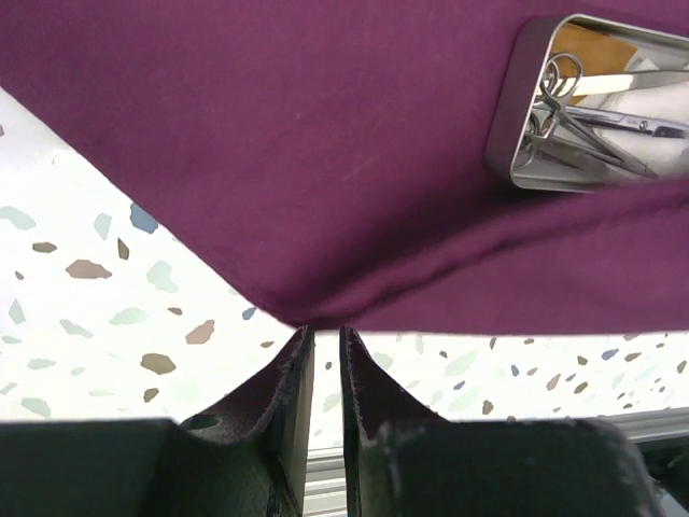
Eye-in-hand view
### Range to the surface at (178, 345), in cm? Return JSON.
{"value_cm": 25.8}

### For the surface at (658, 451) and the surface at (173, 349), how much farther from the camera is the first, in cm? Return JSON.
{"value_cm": 22.6}

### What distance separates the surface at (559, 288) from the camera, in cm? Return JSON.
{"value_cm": 31.3}

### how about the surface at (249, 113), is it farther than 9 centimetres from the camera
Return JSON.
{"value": true}

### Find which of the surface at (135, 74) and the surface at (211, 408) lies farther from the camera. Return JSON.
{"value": "surface at (135, 74)"}

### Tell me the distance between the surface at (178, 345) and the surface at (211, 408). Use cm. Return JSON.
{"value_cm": 19.7}

